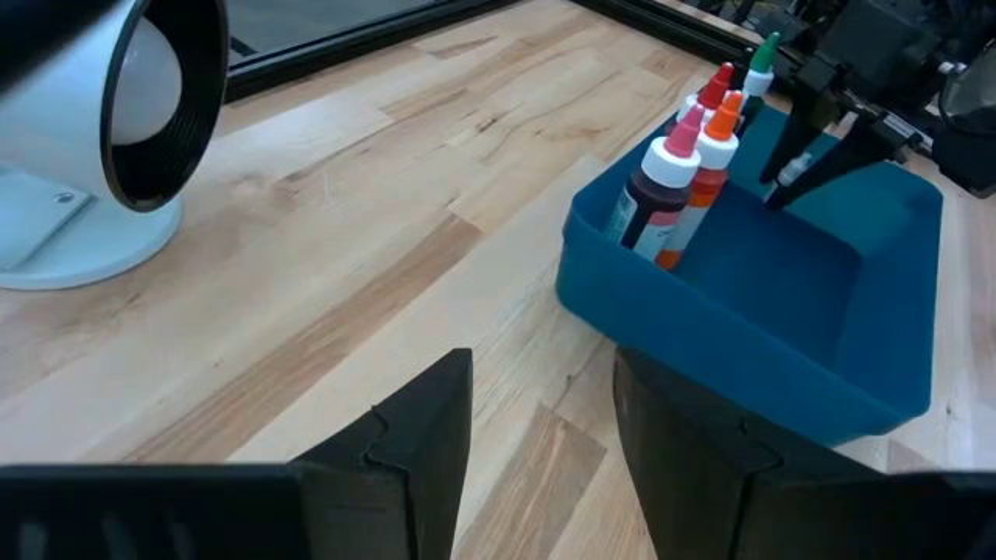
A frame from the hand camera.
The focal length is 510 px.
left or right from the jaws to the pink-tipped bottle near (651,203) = right
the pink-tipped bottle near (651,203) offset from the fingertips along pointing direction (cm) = 16.9
